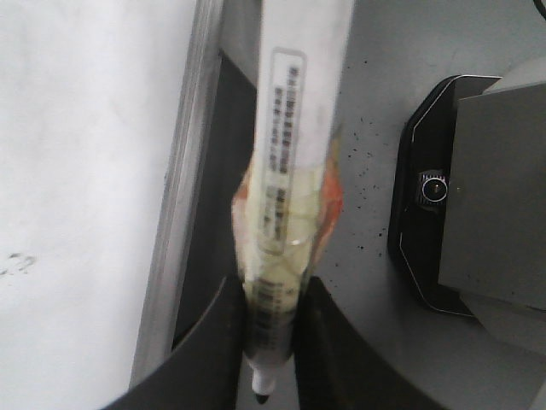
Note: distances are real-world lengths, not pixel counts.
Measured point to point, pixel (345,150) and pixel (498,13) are 19.6 inches apart.
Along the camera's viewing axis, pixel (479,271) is 27.4 inches out.
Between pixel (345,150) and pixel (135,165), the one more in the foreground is pixel (135,165).
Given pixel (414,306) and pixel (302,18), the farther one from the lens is pixel (414,306).
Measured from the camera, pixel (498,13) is 41.1 inches away.
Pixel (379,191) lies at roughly 41.7 inches from the camera.
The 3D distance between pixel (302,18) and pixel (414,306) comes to 42.5 inches.
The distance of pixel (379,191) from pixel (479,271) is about 15.4 inches.
